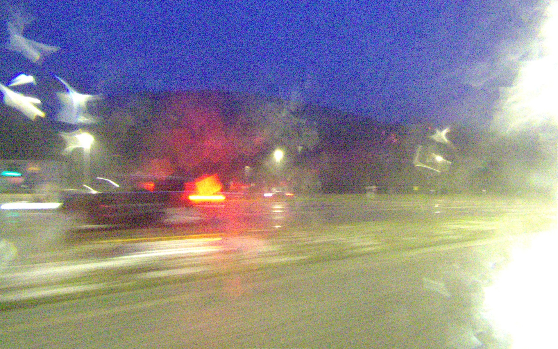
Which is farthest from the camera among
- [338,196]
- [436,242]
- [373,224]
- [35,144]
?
[35,144]

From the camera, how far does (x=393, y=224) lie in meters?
8.51

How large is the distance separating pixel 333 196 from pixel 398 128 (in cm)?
1812

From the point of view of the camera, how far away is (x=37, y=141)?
2600 cm

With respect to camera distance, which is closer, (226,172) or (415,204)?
(226,172)

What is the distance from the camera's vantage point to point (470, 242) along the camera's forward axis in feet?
22.2

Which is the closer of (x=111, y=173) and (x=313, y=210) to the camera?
(x=111, y=173)

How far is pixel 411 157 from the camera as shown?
31465mm

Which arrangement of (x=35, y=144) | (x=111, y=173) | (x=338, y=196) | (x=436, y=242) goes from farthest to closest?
(x=35, y=144) > (x=338, y=196) > (x=111, y=173) > (x=436, y=242)

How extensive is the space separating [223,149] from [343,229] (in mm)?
4181

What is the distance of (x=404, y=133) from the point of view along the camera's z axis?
3467 cm

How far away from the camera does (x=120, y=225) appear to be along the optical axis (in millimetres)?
7612

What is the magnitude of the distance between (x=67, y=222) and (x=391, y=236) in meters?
7.78

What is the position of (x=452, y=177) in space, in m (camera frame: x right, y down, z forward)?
(18.14, 0.14, 30.31)

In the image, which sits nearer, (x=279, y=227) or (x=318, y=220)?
(x=279, y=227)

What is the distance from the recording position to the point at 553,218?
10.3 meters

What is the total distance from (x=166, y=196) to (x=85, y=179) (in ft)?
6.41

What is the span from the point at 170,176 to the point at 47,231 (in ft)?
10.1

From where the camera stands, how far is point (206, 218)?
28.2ft

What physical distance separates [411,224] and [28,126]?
103ft

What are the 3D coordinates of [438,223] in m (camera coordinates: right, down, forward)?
(5.07, 1.46, 9.24)

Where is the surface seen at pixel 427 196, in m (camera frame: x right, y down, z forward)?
(12.92, 1.68, 25.21)

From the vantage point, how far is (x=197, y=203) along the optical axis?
28.4ft
